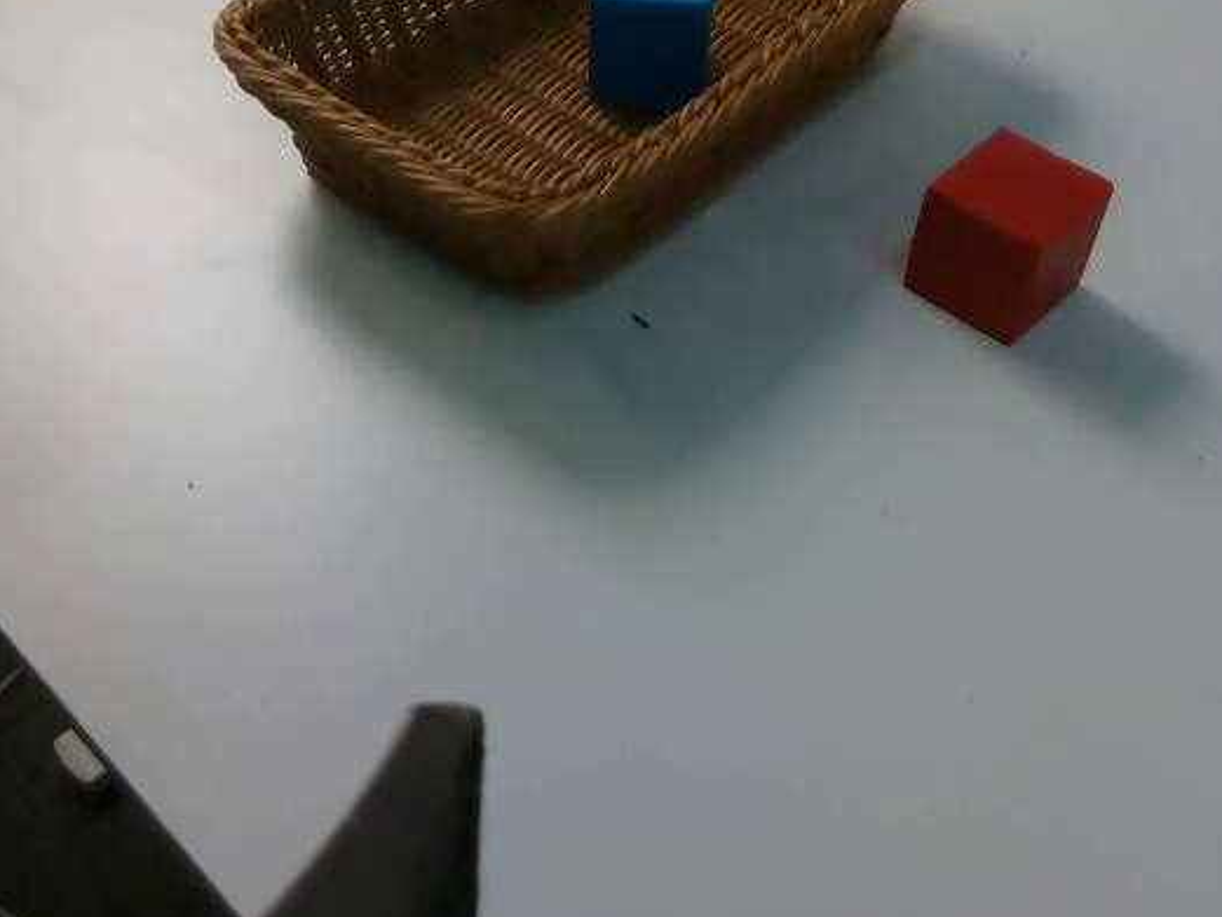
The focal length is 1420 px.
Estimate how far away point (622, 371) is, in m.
0.536
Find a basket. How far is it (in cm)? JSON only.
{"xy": [418, 55], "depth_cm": 64.5}
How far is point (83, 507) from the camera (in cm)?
49.7
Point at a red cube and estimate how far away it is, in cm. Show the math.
Pixel: (1007, 226)
Edge pixels: (962, 319), (1046, 151)
Size in pixels = sqrt((1046 - 962)^2 + (319 - 151)^2) = 188 px
Real size ≈ 6.8 cm
Depth = focal length * real size / size in pixels = 1420 * 6.8 / 188 = 51.4 cm
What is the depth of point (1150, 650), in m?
0.452
